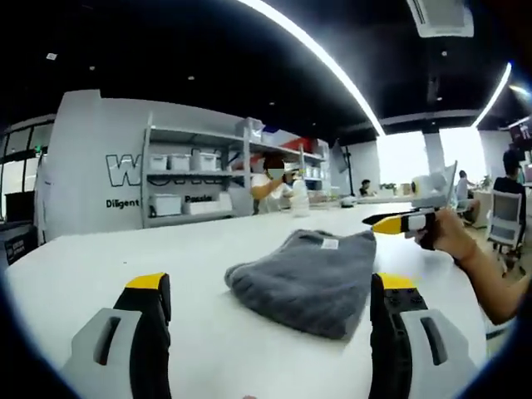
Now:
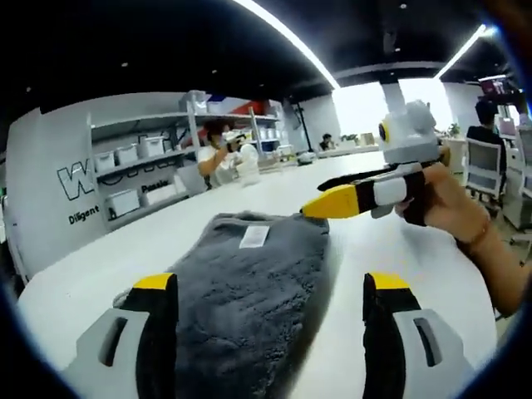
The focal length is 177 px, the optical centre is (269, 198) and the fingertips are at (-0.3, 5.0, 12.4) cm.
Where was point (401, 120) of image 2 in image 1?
[426, 180]
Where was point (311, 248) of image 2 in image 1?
[368, 256]
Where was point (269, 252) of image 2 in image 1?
[340, 255]
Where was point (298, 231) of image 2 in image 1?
[360, 244]
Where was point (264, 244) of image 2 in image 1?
[337, 250]
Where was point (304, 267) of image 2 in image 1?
[362, 268]
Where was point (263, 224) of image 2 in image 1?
[334, 238]
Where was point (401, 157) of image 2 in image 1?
[423, 204]
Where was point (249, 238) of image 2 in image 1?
[326, 245]
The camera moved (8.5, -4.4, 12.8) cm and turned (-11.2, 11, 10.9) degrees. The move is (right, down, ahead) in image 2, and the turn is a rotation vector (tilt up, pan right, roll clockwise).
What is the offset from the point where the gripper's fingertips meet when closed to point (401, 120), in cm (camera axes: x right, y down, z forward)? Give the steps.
Match in image 1: (426, 180)
Lens distortion: too large to triangulate
Depth by eye ~ 14.0 cm
Right of the camera ~ 14.6 cm
Down from the camera ~ -8.6 cm
Offset = (right, down, depth) - fingertips = (14.6, -8.6, 14.0) - (-0.3, 5.0, 12.4) = (14.9, -13.6, 1.6) cm
Between the fingers? no
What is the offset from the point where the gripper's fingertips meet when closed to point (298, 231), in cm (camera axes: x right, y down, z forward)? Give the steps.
Match in image 1: (360, 244)
Lens distortion: too large to triangulate
Depth by eye ~ 18.9 cm
Right of the camera = (x - centre x) * depth / focal length = (298 - 269) * 18.9 / 177 = 3.1 cm
Down from the camera = (y - centre y) * depth / focal length = (231 - 198) * 18.9 / 177 = 3.5 cm
Offset = (right, down, depth) - fingertips = (3.1, 3.5, 18.9) - (-0.3, 5.0, 12.4) = (3.4, -1.5, 6.5) cm
Between the fingers? no
